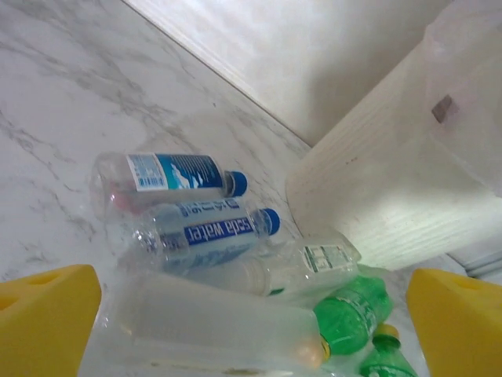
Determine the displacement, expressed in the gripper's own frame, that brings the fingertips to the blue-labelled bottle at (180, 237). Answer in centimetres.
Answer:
left 5.7 centimetres / down 8.1 centimetres / forward 12.1 centimetres
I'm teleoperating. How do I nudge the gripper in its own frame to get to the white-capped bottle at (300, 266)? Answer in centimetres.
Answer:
right 4.8 centimetres / down 15.3 centimetres / forward 16.6 centimetres
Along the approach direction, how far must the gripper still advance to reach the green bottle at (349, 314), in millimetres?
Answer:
145 millimetres
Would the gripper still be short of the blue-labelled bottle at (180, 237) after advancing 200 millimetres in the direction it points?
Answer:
nope
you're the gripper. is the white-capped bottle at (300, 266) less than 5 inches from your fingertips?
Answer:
nope
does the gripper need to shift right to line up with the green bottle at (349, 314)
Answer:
yep
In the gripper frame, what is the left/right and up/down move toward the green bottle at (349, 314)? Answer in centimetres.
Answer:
right 10.0 centimetres / down 19.9 centimetres
